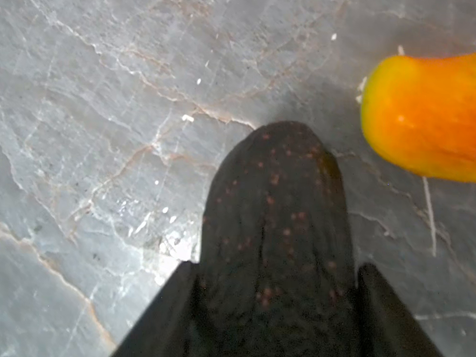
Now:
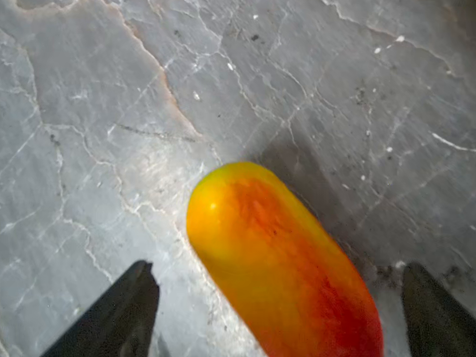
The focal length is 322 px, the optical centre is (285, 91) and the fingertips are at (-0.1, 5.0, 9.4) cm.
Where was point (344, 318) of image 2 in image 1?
out of view
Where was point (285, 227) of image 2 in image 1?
out of view
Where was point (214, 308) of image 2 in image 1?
out of view
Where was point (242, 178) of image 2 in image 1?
out of view
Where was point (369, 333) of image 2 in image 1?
out of view
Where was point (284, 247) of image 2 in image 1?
out of view
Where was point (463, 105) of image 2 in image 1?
[411, 266]
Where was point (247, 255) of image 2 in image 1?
out of view
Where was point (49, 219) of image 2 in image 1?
out of view
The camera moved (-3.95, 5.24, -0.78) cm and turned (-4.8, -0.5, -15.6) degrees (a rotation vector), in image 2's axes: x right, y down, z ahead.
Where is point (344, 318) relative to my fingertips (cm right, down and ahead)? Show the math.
In image 1: out of view, so can't triangulate
Depth ~ 10.0 cm
Right of the camera ~ 1.8 cm
Down from the camera ~ 6.6 cm
From the fingertips = (right, down, depth) - fingertips = (1.8, 6.6, 10.0) - (-0.1, 5.0, 9.4) = (1.9, 1.6, 0.6) cm
Between the fingers? maybe
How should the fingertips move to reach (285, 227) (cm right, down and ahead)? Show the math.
In image 1: out of view, so can't triangulate
Depth ~ 10.3 cm
Right of the camera ~ 0.0 cm
Down from the camera ~ 4.1 cm
From the fingertips = (right, down, depth) - fingertips = (0.0, 4.1, 10.3) - (-0.1, 5.0, 9.4) = (0.1, -0.9, 0.9) cm
Between the fingers? maybe
